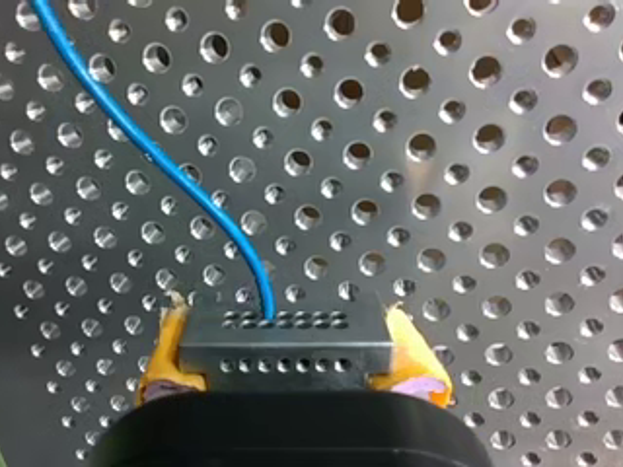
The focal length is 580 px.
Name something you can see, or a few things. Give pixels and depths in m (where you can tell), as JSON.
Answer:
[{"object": "connector", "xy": [285, 329], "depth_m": 0.114}, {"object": "table", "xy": [493, 146], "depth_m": 0.188}, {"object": "blue cable", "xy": [152, 154]}]

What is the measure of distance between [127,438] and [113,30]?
0.15 meters

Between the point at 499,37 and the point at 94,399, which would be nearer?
the point at 499,37

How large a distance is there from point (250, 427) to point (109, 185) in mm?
155

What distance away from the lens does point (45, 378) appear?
0.26 metres

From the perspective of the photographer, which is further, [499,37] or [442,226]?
[442,226]

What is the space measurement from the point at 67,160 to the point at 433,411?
0.17 metres

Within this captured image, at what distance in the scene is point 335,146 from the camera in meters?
0.19

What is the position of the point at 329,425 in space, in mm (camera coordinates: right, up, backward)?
(2, -26, -79)

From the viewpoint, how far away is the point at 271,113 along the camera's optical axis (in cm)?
19.2

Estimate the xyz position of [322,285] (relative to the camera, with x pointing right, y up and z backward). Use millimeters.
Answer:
(4, -19, -216)

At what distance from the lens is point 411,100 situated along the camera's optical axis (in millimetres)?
184

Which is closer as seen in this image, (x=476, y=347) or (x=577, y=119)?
(x=577, y=119)

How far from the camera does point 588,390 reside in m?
0.22

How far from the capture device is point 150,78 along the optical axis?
0.633ft

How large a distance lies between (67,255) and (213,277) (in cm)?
6.0

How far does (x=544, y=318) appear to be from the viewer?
0.21 m

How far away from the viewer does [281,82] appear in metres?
0.19
